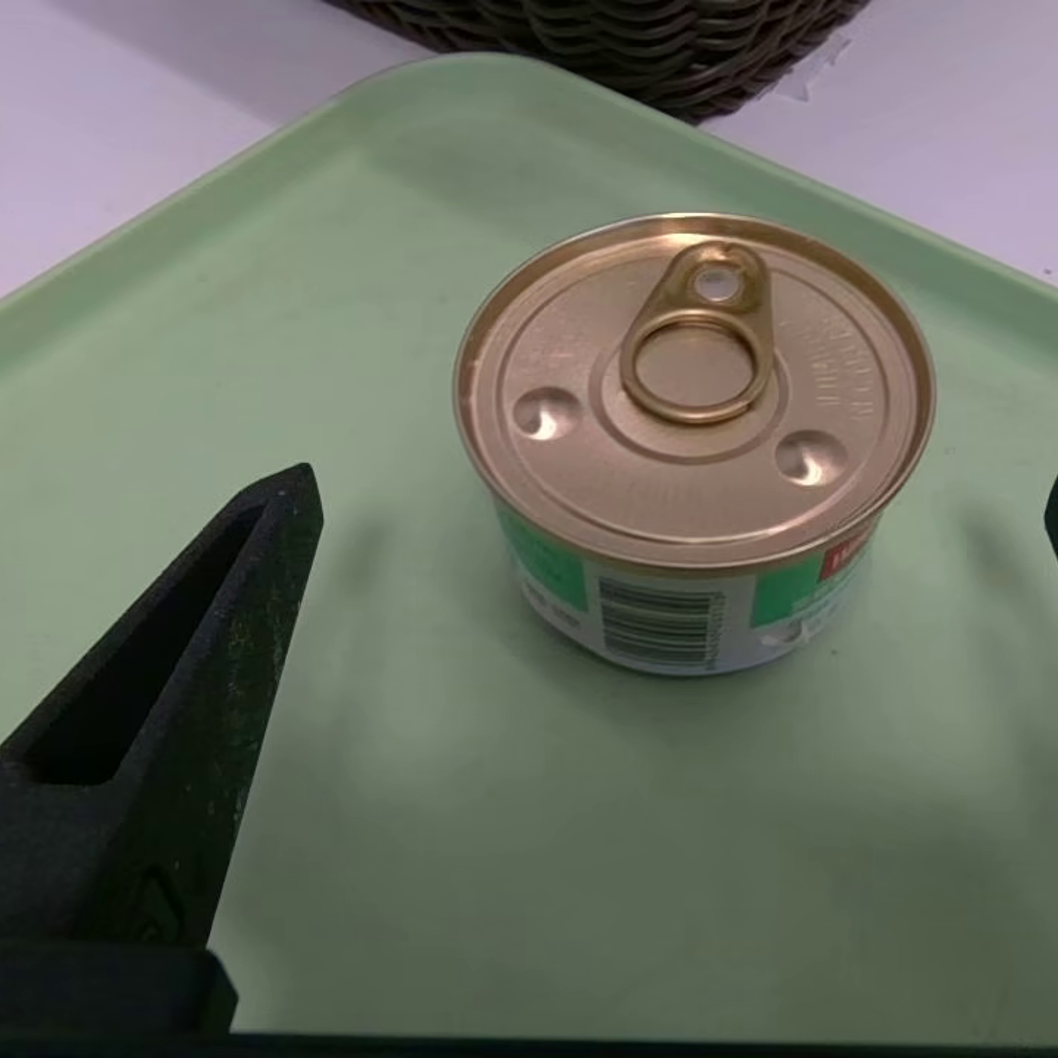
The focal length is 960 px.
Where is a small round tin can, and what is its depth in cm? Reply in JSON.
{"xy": [698, 391], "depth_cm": 13.7}
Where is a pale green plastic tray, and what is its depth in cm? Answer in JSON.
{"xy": [808, 850], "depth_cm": 13.2}
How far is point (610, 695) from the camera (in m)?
0.15
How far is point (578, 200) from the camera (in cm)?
21.5
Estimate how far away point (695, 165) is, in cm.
20.9
